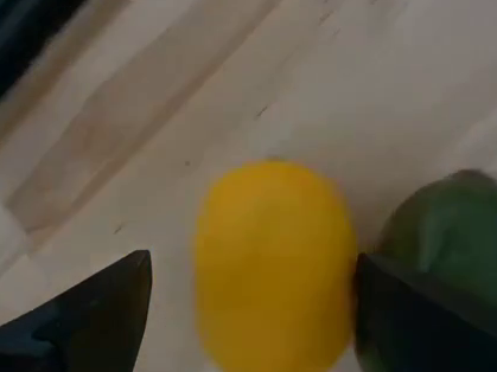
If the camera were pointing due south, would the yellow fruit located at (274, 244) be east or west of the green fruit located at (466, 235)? East.
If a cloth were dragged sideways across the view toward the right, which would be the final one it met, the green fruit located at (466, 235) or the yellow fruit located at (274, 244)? The green fruit.
